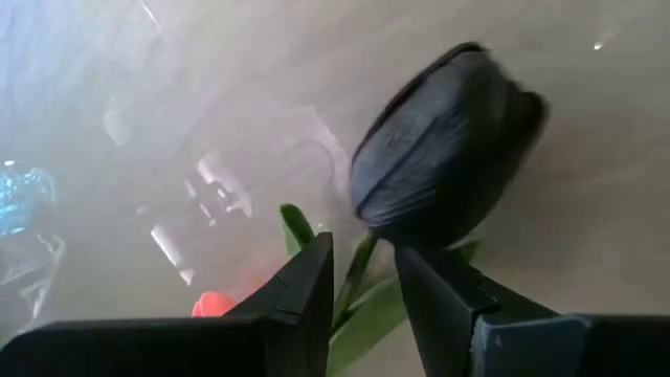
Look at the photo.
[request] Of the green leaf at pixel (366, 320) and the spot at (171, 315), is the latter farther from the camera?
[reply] Yes
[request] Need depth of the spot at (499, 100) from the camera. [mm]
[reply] 76 millimetres
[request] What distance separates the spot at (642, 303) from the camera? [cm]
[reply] 8.2 centimetres
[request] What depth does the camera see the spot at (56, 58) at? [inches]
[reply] 5.7 inches
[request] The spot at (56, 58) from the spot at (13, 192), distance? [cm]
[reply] 11.7 centimetres
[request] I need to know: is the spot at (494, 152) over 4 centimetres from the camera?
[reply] Yes
